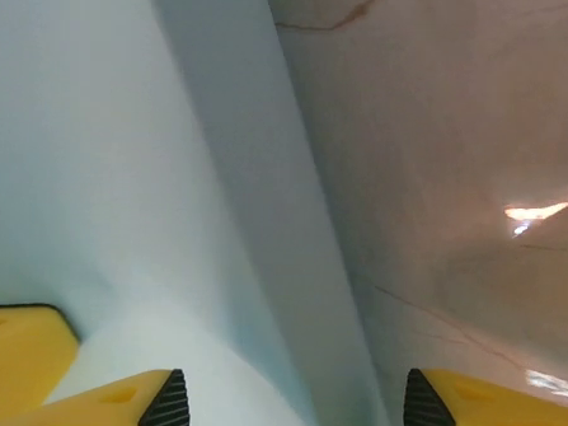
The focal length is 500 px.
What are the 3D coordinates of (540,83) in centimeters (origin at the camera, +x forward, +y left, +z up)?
(7.3, -3.8, 1.9)

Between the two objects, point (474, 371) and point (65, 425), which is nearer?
point (65, 425)

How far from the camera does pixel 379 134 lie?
0.310 ft

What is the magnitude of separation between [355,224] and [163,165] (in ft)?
0.142

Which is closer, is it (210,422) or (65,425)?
(65,425)

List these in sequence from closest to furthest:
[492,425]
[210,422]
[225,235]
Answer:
[492,425] → [225,235] → [210,422]

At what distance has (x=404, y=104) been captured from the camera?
0.088 metres

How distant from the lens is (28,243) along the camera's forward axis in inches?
4.36

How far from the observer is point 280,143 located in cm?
9.7

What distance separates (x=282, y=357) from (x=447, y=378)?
0.030m

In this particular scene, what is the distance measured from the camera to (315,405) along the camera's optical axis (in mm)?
98

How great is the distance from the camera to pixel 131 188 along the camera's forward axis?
0.095 m

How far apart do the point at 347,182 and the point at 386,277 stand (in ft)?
0.077

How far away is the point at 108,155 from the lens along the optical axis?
0.307 feet

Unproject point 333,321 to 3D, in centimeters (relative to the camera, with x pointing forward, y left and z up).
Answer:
(10.4, -1.0, -2.2)

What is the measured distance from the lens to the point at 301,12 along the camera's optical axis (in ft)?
0.304

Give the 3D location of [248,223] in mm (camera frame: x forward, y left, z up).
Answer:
(90, 6, -2)

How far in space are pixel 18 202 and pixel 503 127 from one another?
0.097 metres

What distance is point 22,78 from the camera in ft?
0.307

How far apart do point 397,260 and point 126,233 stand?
0.056 meters

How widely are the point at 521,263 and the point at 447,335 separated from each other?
26 mm

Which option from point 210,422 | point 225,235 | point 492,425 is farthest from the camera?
point 210,422

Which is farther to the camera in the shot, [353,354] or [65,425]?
[353,354]
